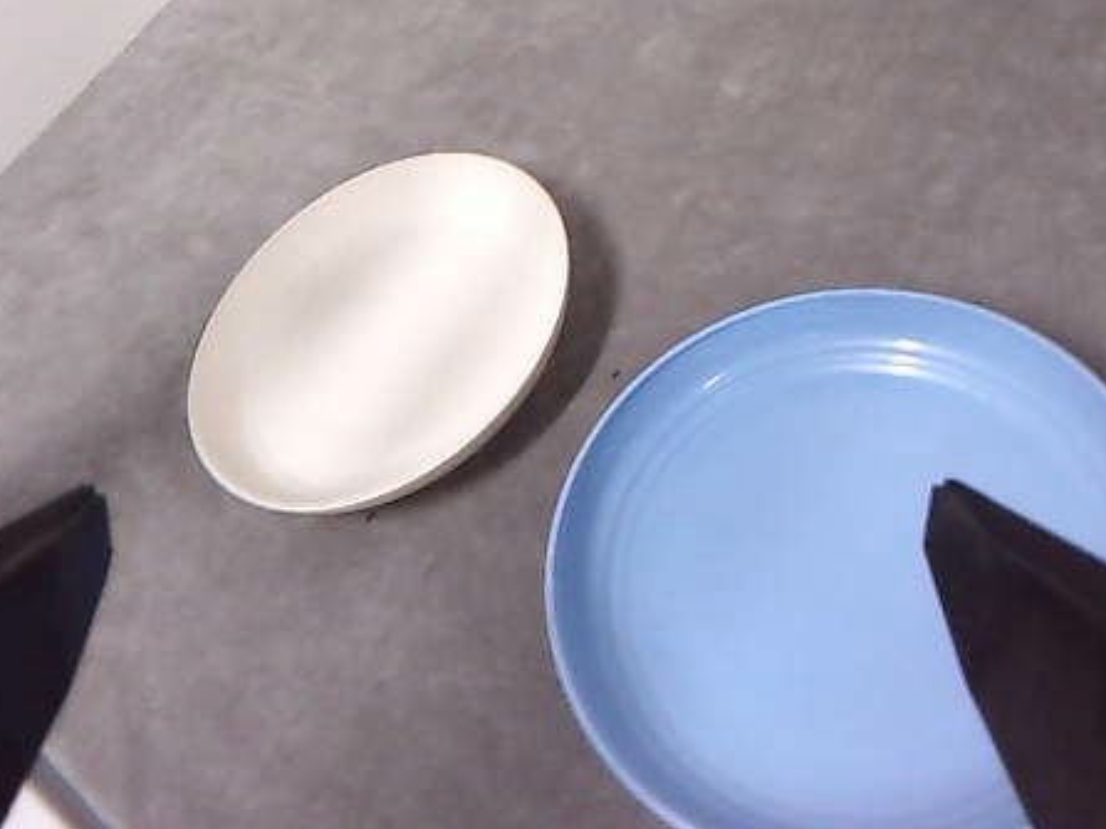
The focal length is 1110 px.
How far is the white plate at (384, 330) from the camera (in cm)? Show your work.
Actual size ≈ 19.7 cm
Edge pixels: (227, 489), (535, 182)
Size in the image = √((535 - 227)² + (489 - 182)²) = 435 px
Depth = focal length · actual size / size in the image = 1110 · 19.7 / 435 = 50.3 cm
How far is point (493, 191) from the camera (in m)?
0.546
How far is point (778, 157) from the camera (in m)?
0.505
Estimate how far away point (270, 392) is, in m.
0.543
